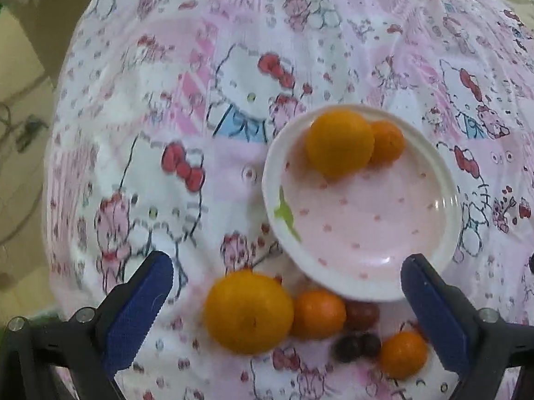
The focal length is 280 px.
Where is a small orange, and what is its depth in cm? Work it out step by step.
Location: (389, 140)
Opposite edges: (387, 120), (387, 165)
Size in the image = 165 − 120 = 45 px
Real size ≈ 4.5 cm
Depth = focal length × real size ÷ size in the image = 280 × 4.5 ÷ 45 = 28.0 cm
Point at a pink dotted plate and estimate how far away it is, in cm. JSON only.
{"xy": [370, 223], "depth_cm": 25.7}
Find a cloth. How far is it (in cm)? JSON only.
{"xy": [237, 18], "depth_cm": 33.0}
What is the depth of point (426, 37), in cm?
39.6
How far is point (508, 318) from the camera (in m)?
0.211
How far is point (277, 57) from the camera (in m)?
0.316
